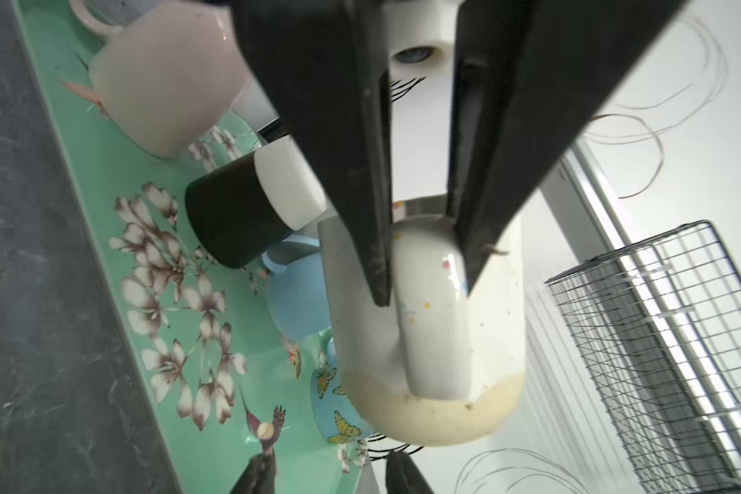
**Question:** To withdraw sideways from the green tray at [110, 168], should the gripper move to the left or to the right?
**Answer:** right

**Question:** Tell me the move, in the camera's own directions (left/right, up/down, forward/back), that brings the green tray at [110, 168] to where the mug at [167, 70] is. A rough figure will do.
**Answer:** 4 centimeters right, 6 centimeters up and 0 centimeters forward

